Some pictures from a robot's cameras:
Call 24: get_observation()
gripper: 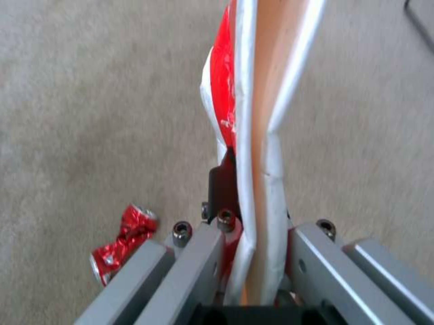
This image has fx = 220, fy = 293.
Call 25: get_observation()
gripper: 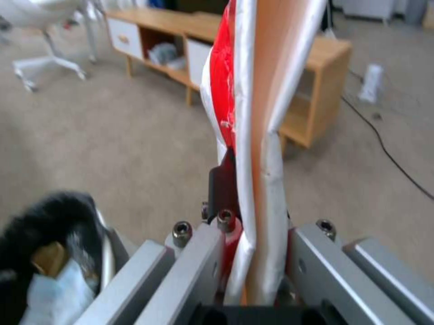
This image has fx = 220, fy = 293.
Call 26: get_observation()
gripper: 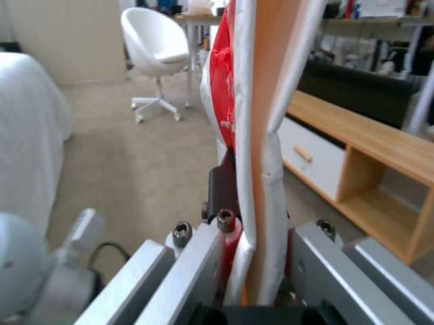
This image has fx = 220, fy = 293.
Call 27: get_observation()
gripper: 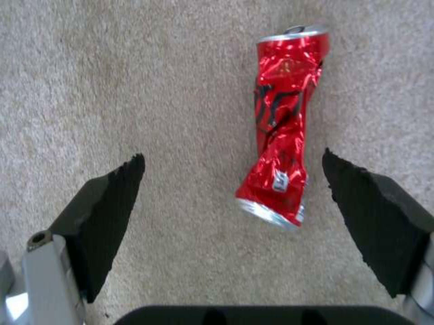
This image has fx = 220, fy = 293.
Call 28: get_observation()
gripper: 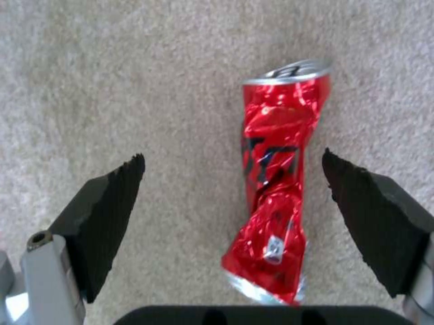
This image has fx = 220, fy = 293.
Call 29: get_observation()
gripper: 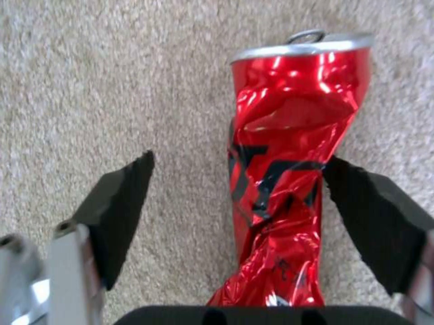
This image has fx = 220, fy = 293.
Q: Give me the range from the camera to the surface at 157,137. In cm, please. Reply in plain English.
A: The camera is 13.1 centimetres from the surface at 157,137.
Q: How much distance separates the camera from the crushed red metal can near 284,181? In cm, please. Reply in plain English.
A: Roughly 7.8 centimetres from the viewpoint.
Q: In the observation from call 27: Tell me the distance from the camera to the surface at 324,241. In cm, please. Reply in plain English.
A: I'd say 19.9 centimetres.
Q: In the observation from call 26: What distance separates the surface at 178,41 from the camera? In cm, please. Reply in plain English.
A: Around 228.4 centimetres.
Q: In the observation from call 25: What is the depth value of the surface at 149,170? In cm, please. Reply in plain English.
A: It's about 106.2 centimetres away.
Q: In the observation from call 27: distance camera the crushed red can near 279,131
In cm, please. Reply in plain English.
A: Depth: 16.8 centimetres.
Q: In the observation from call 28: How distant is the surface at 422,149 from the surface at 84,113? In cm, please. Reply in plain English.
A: I get 26.7 centimetres.
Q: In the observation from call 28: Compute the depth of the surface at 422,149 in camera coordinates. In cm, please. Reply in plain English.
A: It's roughly 14.1 centimetres from the lens.
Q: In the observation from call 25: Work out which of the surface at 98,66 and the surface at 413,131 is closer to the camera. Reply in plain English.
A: That would be the surface at 413,131.
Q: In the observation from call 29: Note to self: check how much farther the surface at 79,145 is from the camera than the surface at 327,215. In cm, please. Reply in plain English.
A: Depth difference is 2.3 centimetres.
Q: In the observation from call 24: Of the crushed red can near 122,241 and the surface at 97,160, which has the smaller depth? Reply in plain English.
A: The crushed red can near 122,241 is in front.
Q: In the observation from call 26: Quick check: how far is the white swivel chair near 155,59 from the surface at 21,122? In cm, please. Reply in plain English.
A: That's roughly 119.0 centimetres.
